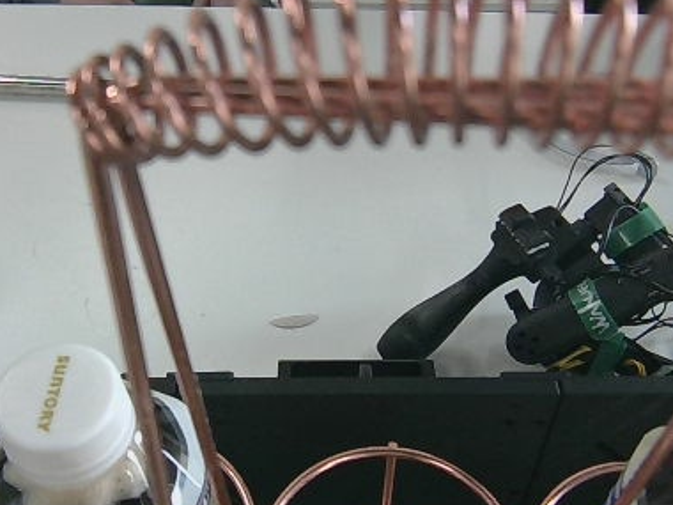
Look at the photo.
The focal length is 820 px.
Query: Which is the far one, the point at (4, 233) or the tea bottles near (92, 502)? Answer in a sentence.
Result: In terms of distance to the camera, between the point at (4, 233) and the tea bottles near (92, 502) the larger belongs to the point at (4, 233).
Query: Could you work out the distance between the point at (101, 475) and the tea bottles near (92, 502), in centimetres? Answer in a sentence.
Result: Between the point at (101, 475) and the tea bottles near (92, 502), the distance is 1.2 cm.
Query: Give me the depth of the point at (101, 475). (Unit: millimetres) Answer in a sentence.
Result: The distance from the camera to the point at (101, 475) is 188 mm.
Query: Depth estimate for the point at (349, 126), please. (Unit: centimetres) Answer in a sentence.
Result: In camera coordinates, the point at (349, 126) has a depth of 9.1 cm.
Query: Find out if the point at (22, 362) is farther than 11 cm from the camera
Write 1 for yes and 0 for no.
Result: 1
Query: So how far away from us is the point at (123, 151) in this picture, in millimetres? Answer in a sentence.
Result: In camera coordinates, the point at (123, 151) has a depth of 92 mm.
